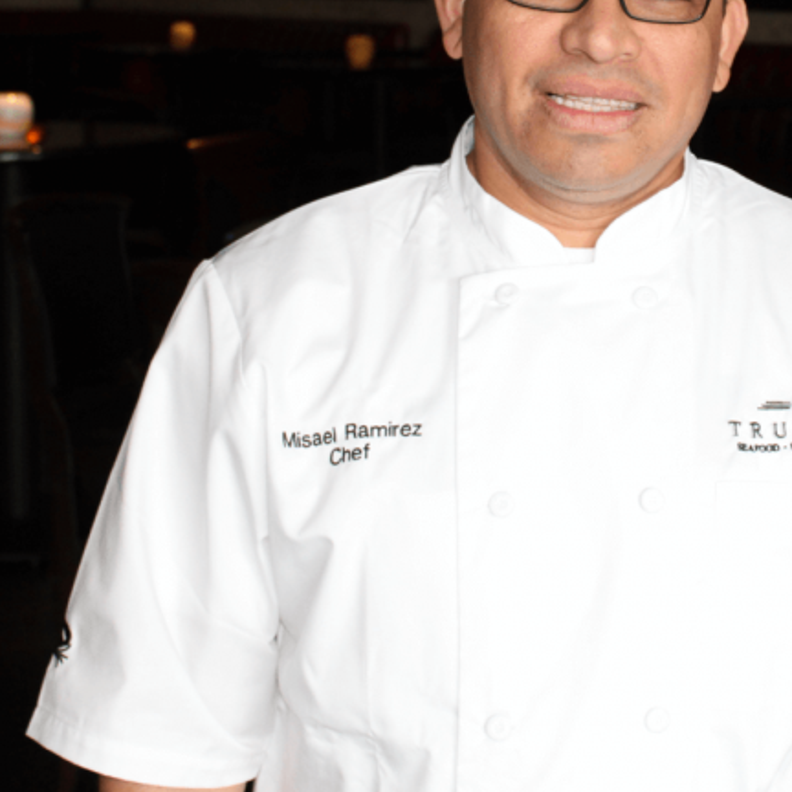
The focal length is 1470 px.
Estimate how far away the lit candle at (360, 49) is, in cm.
668.4
